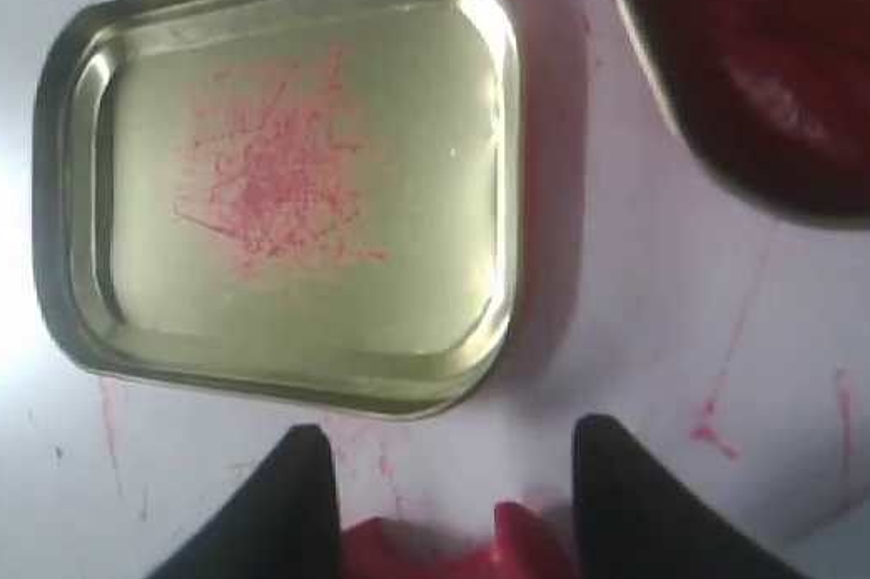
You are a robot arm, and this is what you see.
sideways offset of the shallow gold tin lid from fingertips - left 33 millimeters
fingertip plane to the shallow gold tin lid - 82 millimeters
Up/down to aim the jaws at the shallow gold tin lid (camera frame) - up
